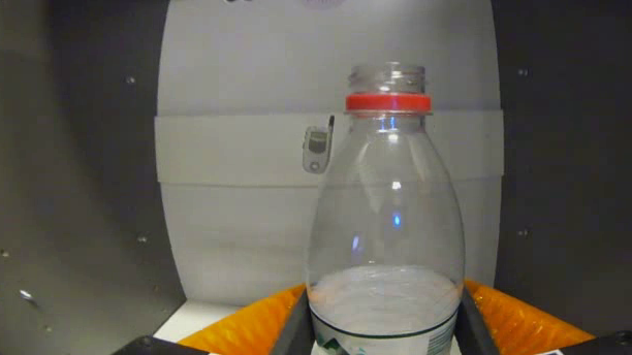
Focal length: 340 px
**Which one is farther, camera-wise: the spot at pixel (432, 293) or the spot at pixel (189, 160)? Format: JSON**
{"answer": "spot at pixel (189, 160)"}

**Say the depth of the spot at pixel (451, 44). (in centimetres) Format: JSON**
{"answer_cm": 27.9}

**Please tell me the depth of the spot at pixel (104, 132) as seen from the camera. (in centimetres) Format: JSON**
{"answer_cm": 23.4}

**Please report the distance between the lens and the spot at pixel (347, 285). (in centimetres) Format: JSON**
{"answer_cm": 10.4}

**How far from the spot at pixel (104, 132) is the spot at pixel (469, 57) in centimetres? Format: JSON**
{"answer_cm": 34.6}

